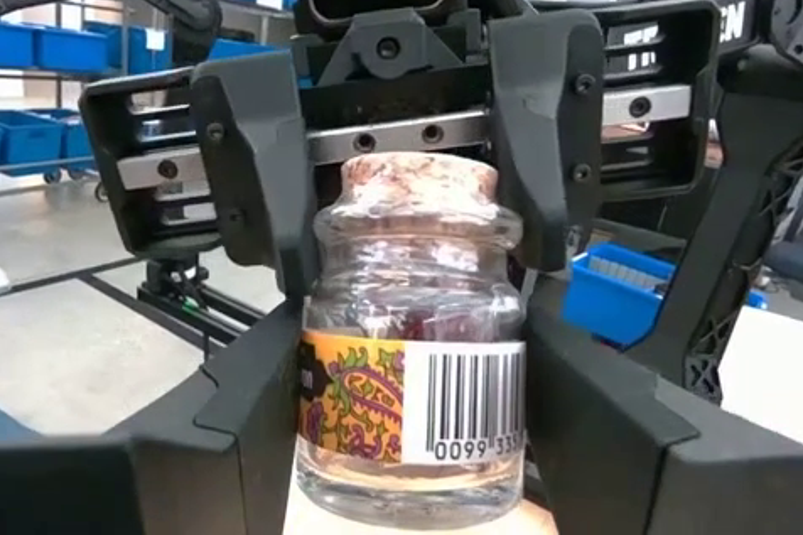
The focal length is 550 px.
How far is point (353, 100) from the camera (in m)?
0.16
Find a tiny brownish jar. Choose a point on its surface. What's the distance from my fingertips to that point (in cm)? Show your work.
Where the fingertips would meet: at (413, 328), depth ≈ 10.9 cm
Tiny brownish jar: at (412, 434), depth ≈ 8.1 cm
Forward = object depth - fingertip depth = 8.1 - 10.9 = -2.8 cm
Right of the fingertips ≈ -0.3 cm
Down from the fingertips ≈ 1.1 cm
Distance = √(forward² + right² + down²) = √((-2.8)² + (-0.3)² + 1.1²) = 3.0 cm
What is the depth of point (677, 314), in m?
0.41
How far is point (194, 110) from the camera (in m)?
0.15
